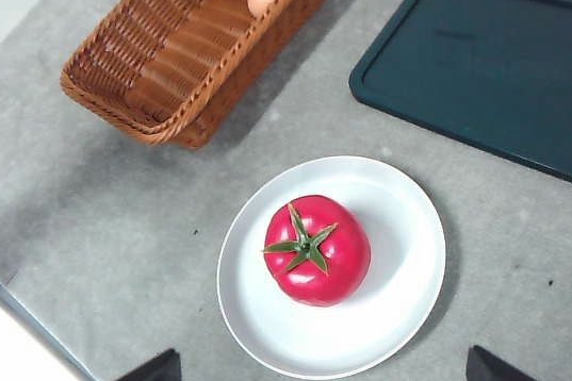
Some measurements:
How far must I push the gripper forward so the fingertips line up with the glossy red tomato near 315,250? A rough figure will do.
20 cm
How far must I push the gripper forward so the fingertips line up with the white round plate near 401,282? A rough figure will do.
22 cm
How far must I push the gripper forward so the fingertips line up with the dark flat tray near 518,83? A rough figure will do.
32 cm
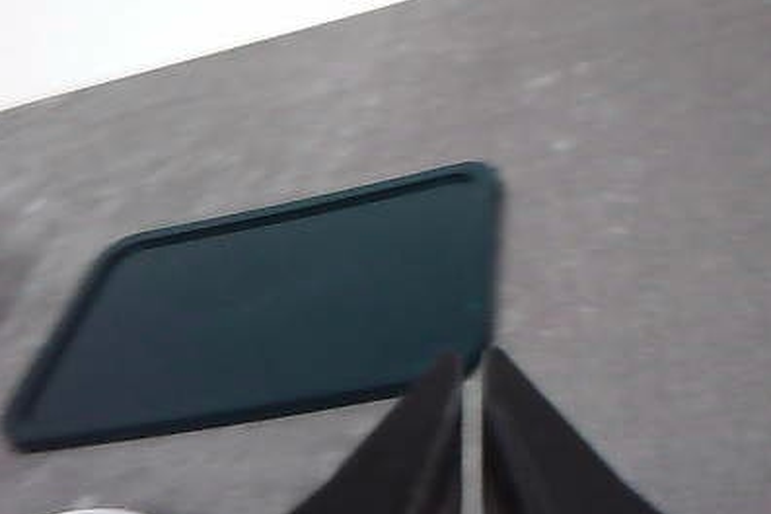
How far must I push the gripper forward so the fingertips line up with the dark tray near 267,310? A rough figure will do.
31 cm
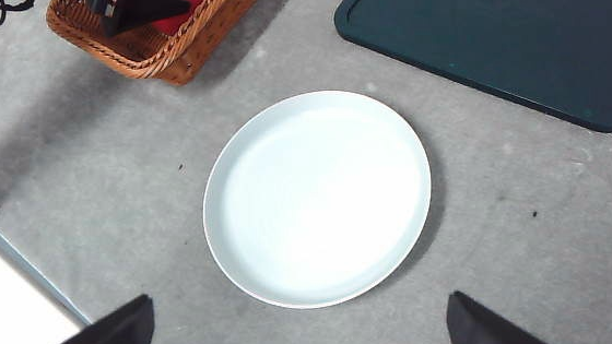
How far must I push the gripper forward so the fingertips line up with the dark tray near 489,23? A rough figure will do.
34 cm
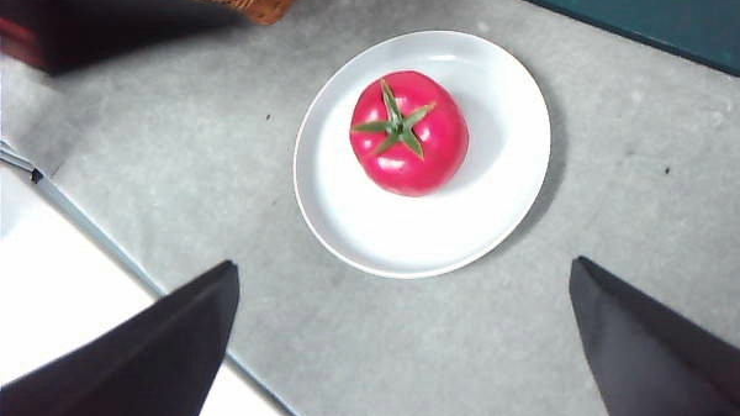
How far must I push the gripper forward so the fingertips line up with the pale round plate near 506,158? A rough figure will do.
24 cm
